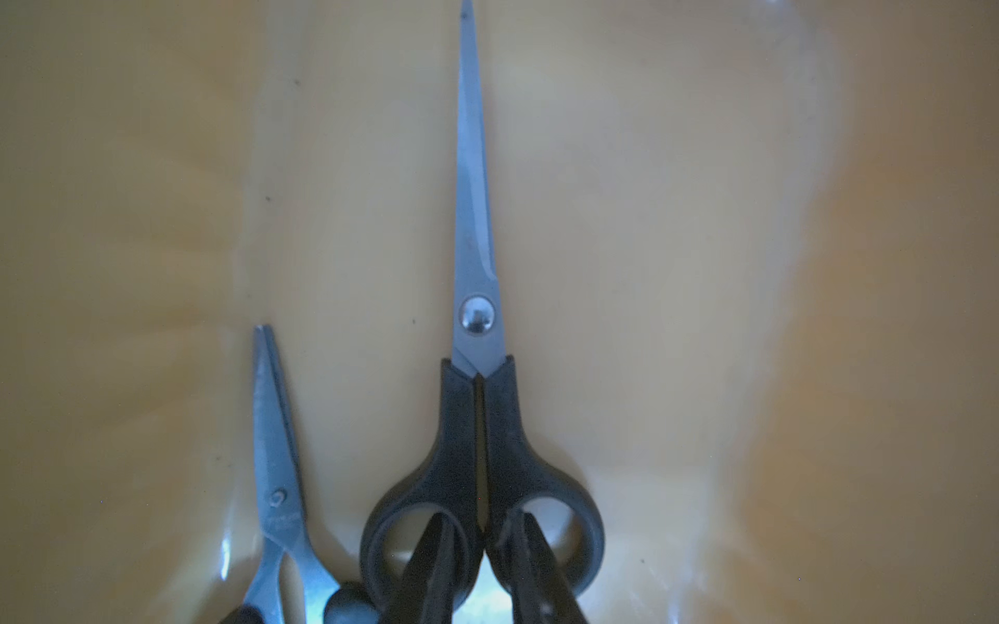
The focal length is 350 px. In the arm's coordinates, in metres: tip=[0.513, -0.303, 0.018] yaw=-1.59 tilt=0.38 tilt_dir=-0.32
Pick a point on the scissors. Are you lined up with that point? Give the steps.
Scissors: pixel (476, 373)
Where the gripper would land: (491, 517)
Offset right in the image ≈ -0.004 m
Offset up in the image ≈ 0.037 m
Image right, in the arm's axes = (cos(yaw), sin(yaw)) = (cos(-1.59), sin(-1.59)) = (-0.019, -1.000)
Image up, in the arm's axes = (-sin(yaw), cos(yaw)) = (1.000, -0.019)
Move = offset right * image right + offset up * image up = -0.004 * (-0.019, -1.000) + 0.037 * (1.000, -0.019) = (0.037, 0.003) m
Target = tip + move = (0.513, -0.303) + (0.037, 0.003) = (0.550, -0.300) m
Distance to move = sqrt(0.037^2 + 0.003^2) = 0.037 m
Lined up (within 0.02 m)? 0.037 >= 0.02, so no
